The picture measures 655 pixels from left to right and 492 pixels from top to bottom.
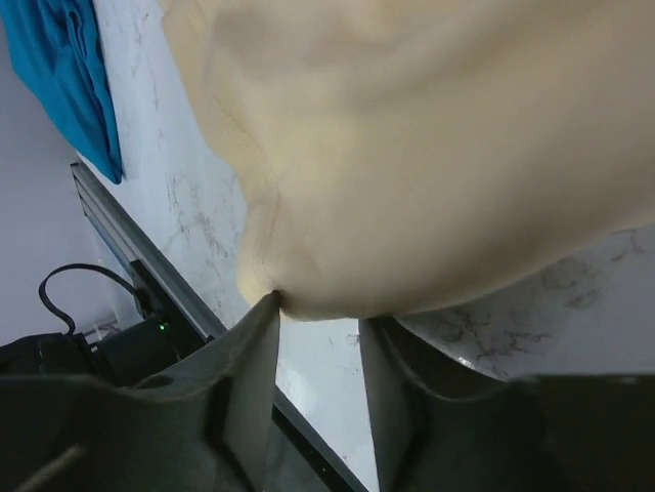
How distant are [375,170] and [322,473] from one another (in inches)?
8.17

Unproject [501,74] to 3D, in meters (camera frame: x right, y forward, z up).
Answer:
(0.037, 0.082, 0.036)

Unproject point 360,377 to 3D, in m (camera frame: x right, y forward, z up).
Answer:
(0.015, 0.176, -0.057)

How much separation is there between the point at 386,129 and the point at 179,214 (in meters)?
0.209

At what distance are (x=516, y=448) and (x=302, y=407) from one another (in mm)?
213

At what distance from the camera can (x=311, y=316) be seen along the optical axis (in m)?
0.136

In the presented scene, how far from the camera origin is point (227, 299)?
26.5 cm

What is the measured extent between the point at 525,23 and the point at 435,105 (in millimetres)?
24

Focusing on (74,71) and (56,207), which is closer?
(74,71)

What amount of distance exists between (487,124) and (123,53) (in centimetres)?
25.1

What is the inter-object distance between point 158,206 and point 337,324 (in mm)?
200

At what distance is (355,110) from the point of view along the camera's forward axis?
110mm

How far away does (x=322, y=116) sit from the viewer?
119mm

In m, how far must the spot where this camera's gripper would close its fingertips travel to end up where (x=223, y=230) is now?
0.103

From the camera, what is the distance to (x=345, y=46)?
108mm

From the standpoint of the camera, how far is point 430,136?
9.8 cm

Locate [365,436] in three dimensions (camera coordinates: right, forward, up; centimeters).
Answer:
(1.9, 19.2, -9.1)

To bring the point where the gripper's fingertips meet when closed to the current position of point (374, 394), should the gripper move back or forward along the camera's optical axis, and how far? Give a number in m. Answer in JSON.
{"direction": "back", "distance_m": 0.037}

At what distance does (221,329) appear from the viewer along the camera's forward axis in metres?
0.293

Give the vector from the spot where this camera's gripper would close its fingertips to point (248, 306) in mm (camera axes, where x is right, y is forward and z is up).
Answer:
(-45, 94, -16)

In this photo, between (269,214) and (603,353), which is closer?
(603,353)

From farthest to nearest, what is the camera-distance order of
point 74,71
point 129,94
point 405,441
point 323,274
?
point 74,71
point 129,94
point 323,274
point 405,441

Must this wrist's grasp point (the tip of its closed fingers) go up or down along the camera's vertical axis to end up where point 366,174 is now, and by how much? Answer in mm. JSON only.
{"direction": "up", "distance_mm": 42}

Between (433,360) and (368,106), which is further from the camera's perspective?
(368,106)

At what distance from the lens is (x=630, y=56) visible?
0.068m

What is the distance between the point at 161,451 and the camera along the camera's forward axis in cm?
5.0

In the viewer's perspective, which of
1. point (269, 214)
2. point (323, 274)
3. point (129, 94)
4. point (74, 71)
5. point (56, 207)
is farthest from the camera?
point (56, 207)
